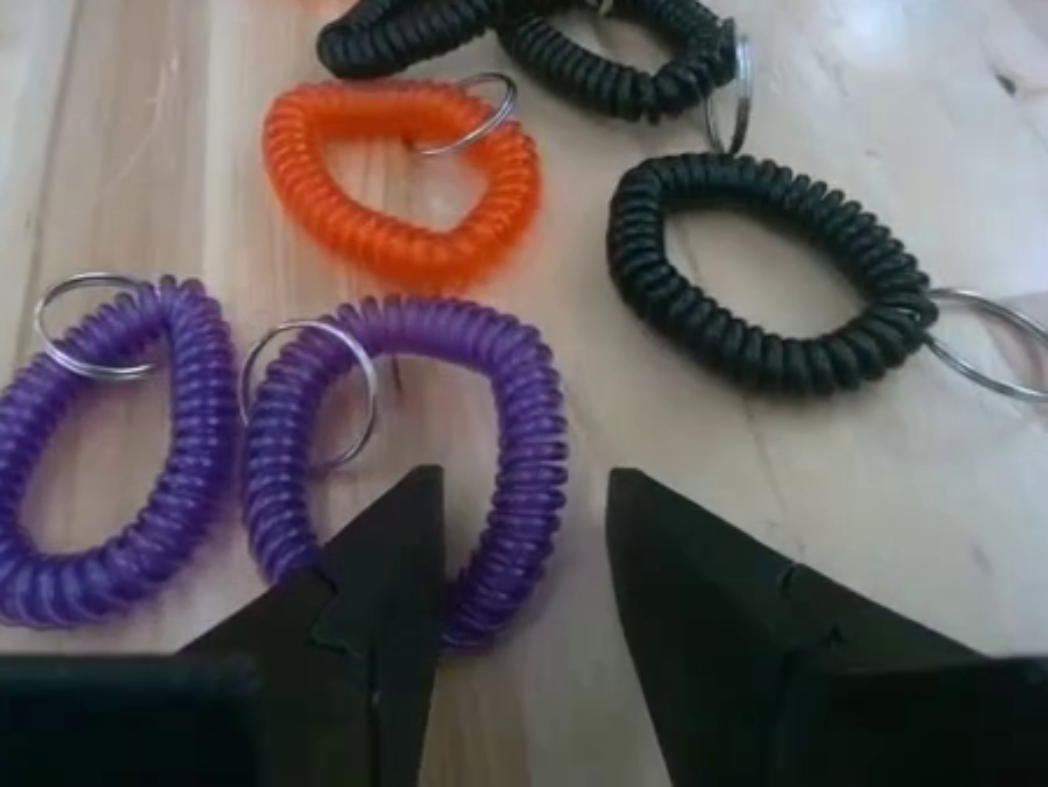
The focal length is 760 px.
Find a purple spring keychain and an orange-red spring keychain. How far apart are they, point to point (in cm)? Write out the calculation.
Purple spring keychain: at (45, 590), depth ≈ 11.1 cm
Orange-red spring keychain: at (427, 261), depth ≈ 13.6 cm
Gap in the image plane ≈ 7.6 cm
Depth gap = 13.6 − 11.1 = 2.5 cm
Total distance = √(gap in the image plane² + depth gap²) = √(7.6² + 2.5²) = 8.0 cm
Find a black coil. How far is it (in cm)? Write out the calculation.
Location: (820, 366)
Opposite edges: (616, 194), (911, 353)
Apparent size = √((911 − 616)² + (353 − 194)²) = 335 px
Real size ≈ 5.6 cm
Depth = focal length × real size / apparent size = 760 × 5.6 / 335 = 12.7 cm
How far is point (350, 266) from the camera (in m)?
0.145
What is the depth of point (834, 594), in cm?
6.9
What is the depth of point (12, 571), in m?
0.111
